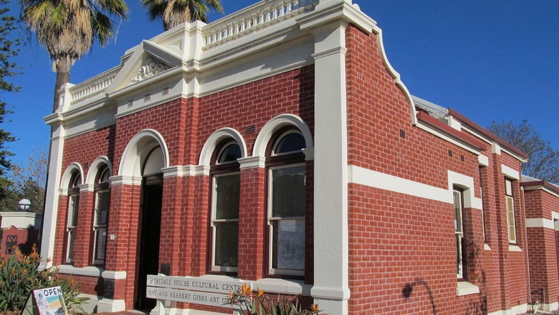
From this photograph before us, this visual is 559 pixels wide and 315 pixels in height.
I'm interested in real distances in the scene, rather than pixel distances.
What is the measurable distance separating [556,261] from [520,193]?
2.72 m

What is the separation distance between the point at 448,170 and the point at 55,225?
10326 millimetres

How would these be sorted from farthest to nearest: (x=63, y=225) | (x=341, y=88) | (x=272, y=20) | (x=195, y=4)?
(x=195, y=4) > (x=63, y=225) > (x=272, y=20) > (x=341, y=88)

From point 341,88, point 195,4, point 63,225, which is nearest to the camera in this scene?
point 341,88

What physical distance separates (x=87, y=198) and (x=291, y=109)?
7146mm

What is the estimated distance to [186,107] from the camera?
1080cm

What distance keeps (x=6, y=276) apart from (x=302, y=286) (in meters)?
6.32

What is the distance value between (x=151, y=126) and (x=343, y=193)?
5.41 m

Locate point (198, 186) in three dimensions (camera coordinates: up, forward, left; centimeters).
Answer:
(-55, 1034, 156)

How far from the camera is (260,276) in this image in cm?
893

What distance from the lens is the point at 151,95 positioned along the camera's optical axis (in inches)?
461

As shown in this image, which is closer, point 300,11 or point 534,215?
point 300,11

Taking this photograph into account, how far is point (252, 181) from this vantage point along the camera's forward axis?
9.33m

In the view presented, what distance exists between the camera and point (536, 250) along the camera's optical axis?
51.7ft

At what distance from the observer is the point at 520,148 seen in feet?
130

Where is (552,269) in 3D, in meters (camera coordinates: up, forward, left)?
(-3.32, 16.00, -8.14)

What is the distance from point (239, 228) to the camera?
9.35m

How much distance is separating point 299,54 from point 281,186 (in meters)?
2.26

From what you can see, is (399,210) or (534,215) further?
(534,215)

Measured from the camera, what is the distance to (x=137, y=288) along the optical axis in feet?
39.1

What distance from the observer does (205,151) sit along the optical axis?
407 inches

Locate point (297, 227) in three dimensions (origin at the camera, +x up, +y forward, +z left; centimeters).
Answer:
(-114, 880, -30)

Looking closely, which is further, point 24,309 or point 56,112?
point 56,112
